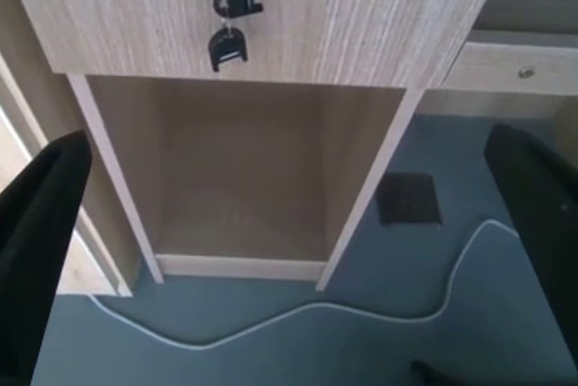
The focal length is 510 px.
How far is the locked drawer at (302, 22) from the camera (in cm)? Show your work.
Real span ≈ 27.7 cm
Edges: (27, 12), (467, 29)
Span in the image = √((467 - 27)² + (29 - 12)²) = 440 px
Distance = focal length · real span / span in the image = 510 · 27.7 / 440 = 32.1 cm
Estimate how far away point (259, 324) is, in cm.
82.6
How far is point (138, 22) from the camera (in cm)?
32.3
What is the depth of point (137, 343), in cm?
80.7
